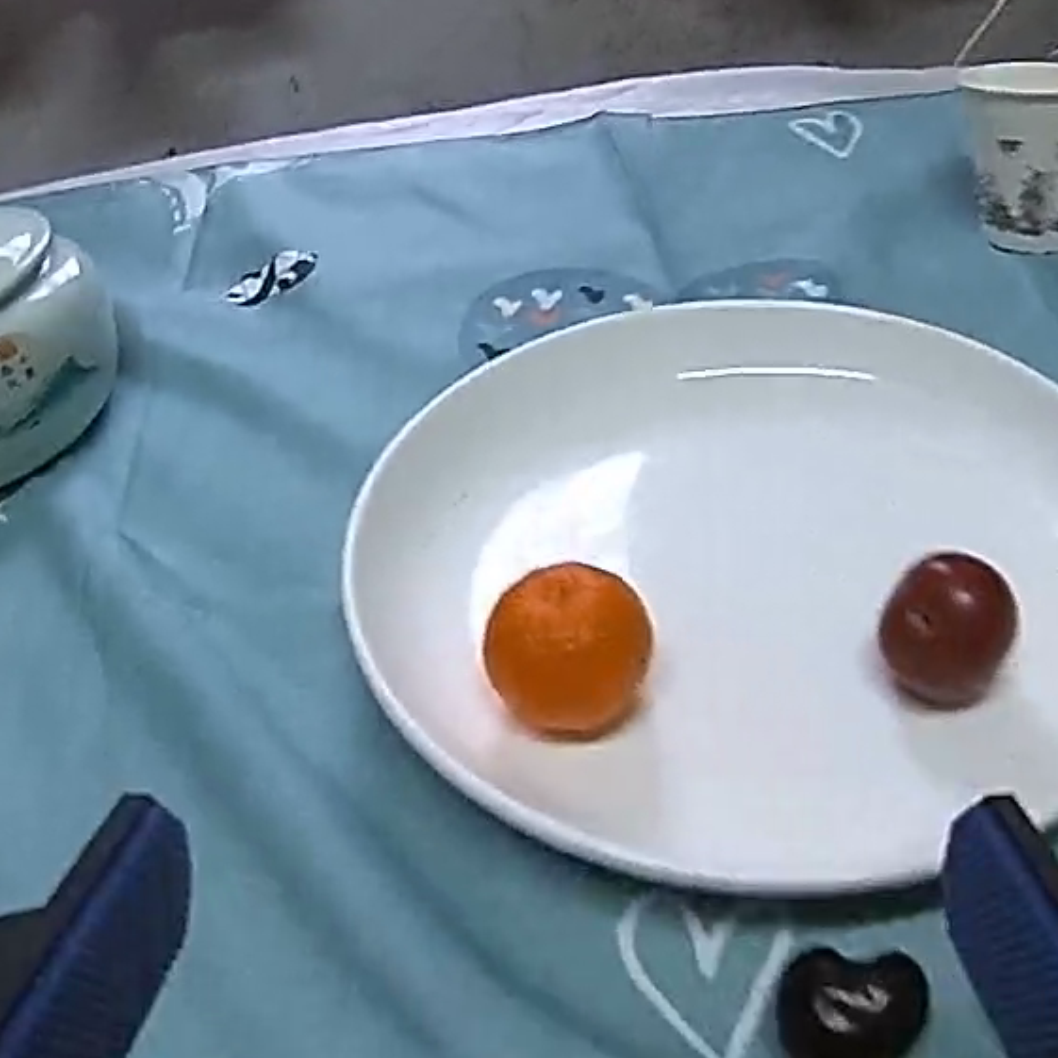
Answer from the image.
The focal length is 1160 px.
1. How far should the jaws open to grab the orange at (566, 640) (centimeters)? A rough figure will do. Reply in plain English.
A grasp on the orange at (566, 640) requires a jaw opening of about 4 cm.
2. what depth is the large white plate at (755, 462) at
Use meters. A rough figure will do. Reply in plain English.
The large white plate at (755, 462) sits 0.41 m from the camera.
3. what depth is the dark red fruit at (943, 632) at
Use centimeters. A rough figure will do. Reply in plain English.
From the lens, the dark red fruit at (943, 632) is about 29 cm away.
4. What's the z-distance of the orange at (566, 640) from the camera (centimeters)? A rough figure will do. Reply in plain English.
The distance between the lens and the orange at (566, 640) is 30 cm.
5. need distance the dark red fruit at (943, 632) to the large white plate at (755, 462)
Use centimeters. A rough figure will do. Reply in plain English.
Going straight from the dark red fruit at (943, 632) to the large white plate at (755, 462) covers 13 cm.
